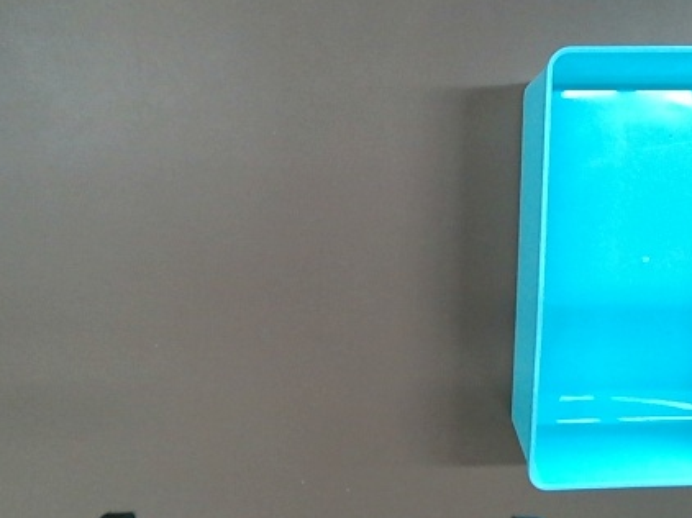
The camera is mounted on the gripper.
Q: Please determine how far apart the spot at (2, 487) and the bin located at (538, 282) are.
A: 51.5 cm
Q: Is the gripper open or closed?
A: It looks open, as only small dark tips show, far apart at the bottom edge of the photo.
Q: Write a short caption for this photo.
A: Blue container on a plain brownish-grey surface
Q: Is the camera more than 84 cm away from the spot at (479, 187)? Write 1 for yes and 0 for no.
A: 0
Q: Tell me how far into the scene the bin located at (538, 282) sits, measured from the camera.
A: 45.4 cm
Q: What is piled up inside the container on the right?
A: Nothing is piled up in it; the part of the container in view is empty.
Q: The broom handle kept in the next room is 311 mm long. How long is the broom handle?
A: The broom handle is 311 mm long.
